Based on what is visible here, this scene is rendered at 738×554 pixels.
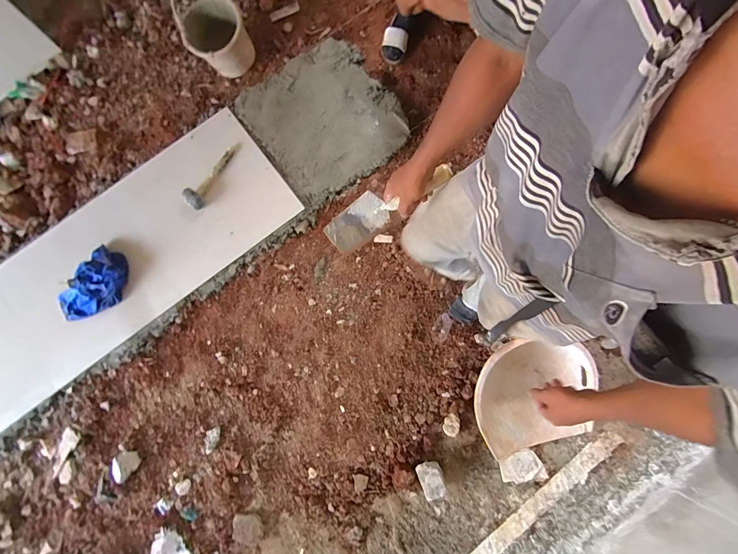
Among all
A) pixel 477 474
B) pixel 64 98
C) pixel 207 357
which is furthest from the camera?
pixel 64 98

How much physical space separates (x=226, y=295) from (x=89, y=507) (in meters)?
0.864

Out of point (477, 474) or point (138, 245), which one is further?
point (138, 245)

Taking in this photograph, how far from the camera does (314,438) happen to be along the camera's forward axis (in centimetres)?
125.6

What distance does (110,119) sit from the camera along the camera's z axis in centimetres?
148.3

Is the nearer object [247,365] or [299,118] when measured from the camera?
[247,365]

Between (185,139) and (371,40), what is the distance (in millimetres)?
886

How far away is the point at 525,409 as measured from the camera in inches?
48.34

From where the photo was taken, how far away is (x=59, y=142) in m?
1.467

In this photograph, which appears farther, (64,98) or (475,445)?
(64,98)

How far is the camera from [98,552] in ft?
3.930

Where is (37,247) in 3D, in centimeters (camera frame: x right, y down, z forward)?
(-127.0, -11.2, 134.5)

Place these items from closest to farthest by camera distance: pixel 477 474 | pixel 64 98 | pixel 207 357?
1. pixel 477 474
2. pixel 207 357
3. pixel 64 98

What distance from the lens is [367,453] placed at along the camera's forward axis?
4.086ft

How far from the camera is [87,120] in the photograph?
1469 mm

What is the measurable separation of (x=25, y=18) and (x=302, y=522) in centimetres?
226.3

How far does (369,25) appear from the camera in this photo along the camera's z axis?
1.516 metres

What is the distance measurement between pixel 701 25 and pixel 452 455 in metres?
1.310

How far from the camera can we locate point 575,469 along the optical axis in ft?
3.872

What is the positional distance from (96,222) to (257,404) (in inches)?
37.40

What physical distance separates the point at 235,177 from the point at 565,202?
4.405ft

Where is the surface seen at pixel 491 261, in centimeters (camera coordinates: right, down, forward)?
(20.5, -2.6, 58.9)

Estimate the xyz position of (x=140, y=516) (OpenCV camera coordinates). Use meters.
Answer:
(-0.797, 0.835, 1.226)
